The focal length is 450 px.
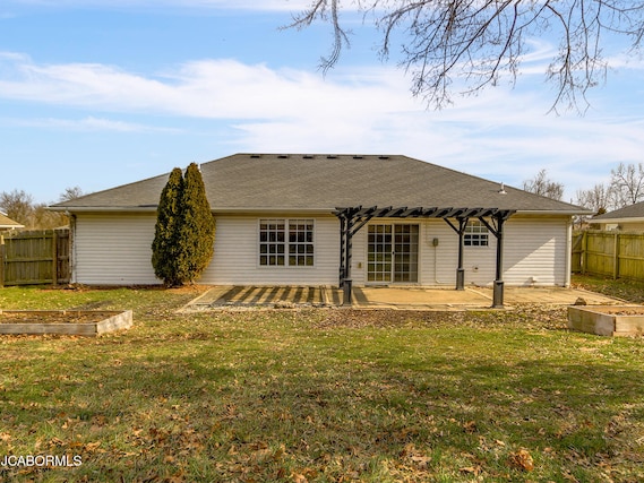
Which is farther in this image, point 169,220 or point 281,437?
point 169,220

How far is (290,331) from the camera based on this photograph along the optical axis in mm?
7737

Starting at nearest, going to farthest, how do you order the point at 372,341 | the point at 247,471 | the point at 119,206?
the point at 247,471 → the point at 372,341 → the point at 119,206

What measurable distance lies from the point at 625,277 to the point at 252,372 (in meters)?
16.3

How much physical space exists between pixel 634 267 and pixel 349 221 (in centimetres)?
1127

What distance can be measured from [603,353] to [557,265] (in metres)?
9.12

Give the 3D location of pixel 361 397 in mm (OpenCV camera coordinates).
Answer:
(388, 1532, 4454)

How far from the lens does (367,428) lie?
3.77m

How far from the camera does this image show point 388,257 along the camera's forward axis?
573 inches

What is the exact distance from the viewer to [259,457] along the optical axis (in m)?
3.27

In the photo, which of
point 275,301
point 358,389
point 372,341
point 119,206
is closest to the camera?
point 358,389

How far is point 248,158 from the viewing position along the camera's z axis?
1823 centimetres

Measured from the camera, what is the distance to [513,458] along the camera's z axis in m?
3.28

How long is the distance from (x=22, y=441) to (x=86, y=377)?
156 centimetres

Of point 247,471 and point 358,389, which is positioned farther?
point 358,389

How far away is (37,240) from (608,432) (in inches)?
609

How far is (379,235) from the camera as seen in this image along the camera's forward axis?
1448cm

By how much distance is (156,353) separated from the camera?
6057mm

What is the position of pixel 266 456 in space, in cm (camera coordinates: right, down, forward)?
(-40, 156, 329)

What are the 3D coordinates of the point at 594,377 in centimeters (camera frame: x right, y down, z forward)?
(308, 153, 516)

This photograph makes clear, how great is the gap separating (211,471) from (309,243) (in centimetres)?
1124

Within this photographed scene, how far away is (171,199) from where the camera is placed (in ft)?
42.6

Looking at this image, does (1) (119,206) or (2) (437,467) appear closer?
(2) (437,467)
